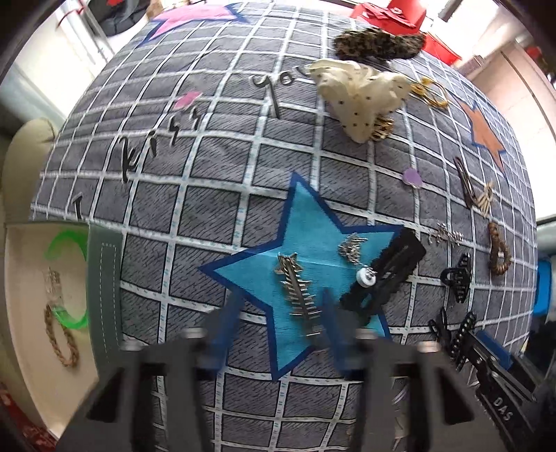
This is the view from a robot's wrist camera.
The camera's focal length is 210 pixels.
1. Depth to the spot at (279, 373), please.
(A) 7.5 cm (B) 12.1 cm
(B)
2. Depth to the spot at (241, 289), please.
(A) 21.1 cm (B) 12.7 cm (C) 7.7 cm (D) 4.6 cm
(B)
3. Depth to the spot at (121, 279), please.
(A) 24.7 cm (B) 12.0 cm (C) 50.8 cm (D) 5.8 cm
(B)
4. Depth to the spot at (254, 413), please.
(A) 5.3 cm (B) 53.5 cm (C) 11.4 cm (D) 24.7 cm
(C)
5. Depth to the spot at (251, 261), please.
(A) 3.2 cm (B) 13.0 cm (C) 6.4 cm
(B)
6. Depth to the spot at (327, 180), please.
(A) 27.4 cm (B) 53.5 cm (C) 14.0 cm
(C)
